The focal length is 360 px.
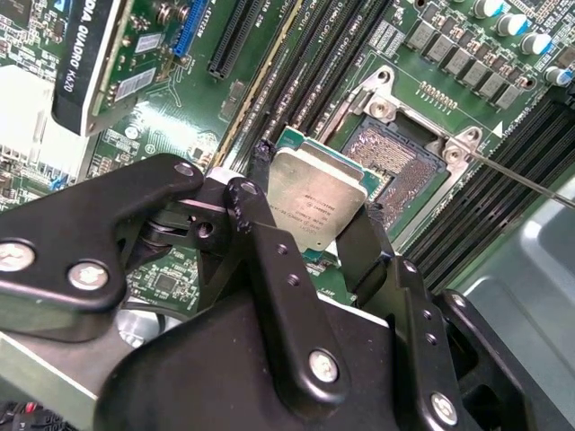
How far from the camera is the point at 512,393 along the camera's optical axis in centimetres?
8.8

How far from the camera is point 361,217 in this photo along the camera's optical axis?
0.482 feet

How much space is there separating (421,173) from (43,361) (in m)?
0.175

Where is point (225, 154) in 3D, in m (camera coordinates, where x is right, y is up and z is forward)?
(-0.031, 0.030, 0.181)

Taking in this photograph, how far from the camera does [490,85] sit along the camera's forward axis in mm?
159

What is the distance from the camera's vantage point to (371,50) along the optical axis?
158mm

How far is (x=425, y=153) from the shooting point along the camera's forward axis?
179mm

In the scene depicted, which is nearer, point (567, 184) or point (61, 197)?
point (61, 197)

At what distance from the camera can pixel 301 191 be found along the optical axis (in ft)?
0.494

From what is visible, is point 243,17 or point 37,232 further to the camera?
point 243,17

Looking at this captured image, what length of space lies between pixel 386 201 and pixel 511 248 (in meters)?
0.082

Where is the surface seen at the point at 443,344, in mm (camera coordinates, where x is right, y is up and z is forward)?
(39, -32, 88)

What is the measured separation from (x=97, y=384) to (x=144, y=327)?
0.228m

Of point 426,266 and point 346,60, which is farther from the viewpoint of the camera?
point 426,266

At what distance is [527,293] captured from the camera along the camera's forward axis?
18.4 cm

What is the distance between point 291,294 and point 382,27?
0.133 meters

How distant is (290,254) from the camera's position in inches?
3.43

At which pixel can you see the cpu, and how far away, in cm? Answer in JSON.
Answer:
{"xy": [319, 190], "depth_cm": 14.9}
